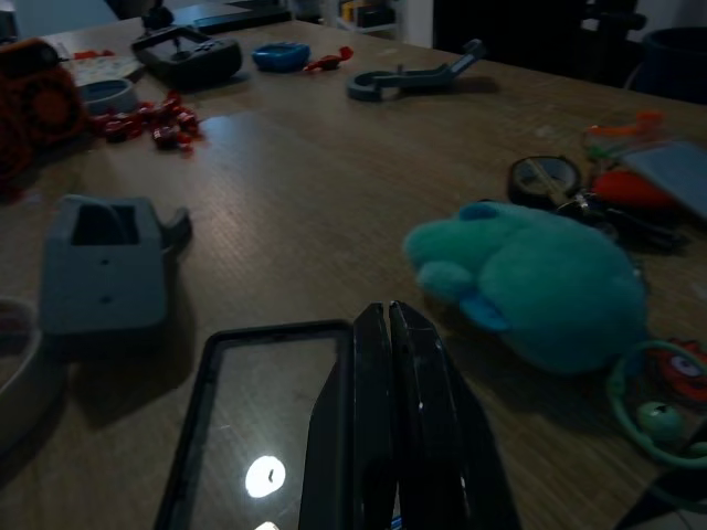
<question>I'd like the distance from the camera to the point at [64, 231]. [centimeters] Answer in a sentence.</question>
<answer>The point at [64, 231] has a depth from the camera of 19.7 centimeters.</answer>
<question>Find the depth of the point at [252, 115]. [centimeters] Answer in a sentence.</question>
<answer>The image puts the point at [252, 115] at a depth of 42.5 centimeters.</answer>
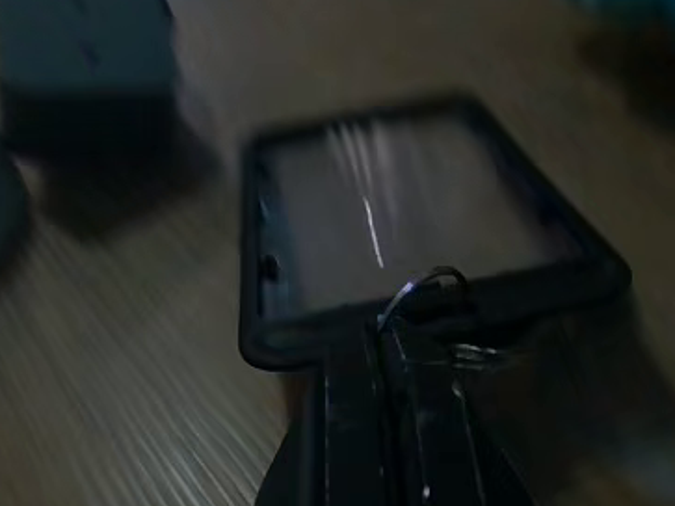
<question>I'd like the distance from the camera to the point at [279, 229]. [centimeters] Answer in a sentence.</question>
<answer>The point at [279, 229] has a depth from the camera of 18.2 centimeters.</answer>
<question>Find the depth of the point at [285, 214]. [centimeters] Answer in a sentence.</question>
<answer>The image puts the point at [285, 214] at a depth of 18.6 centimeters.</answer>
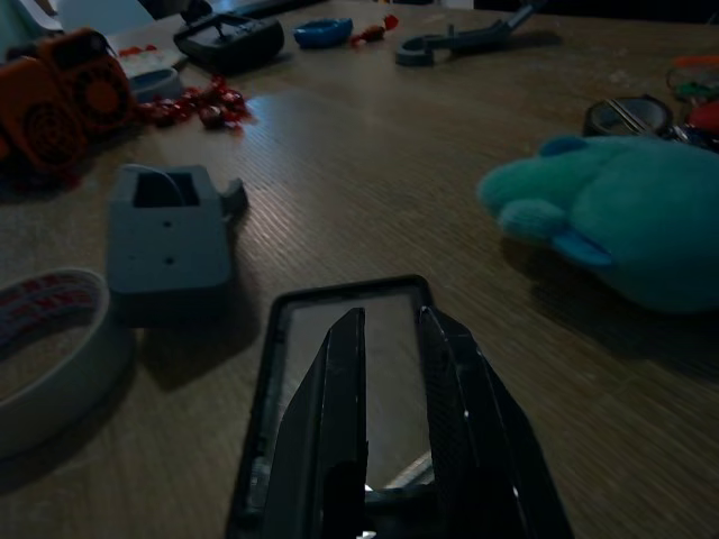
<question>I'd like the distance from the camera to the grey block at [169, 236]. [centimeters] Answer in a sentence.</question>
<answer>The grey block at [169, 236] has a depth from the camera of 18.5 centimeters.</answer>
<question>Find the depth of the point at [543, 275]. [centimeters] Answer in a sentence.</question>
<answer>The image puts the point at [543, 275] at a depth of 18.3 centimeters.</answer>
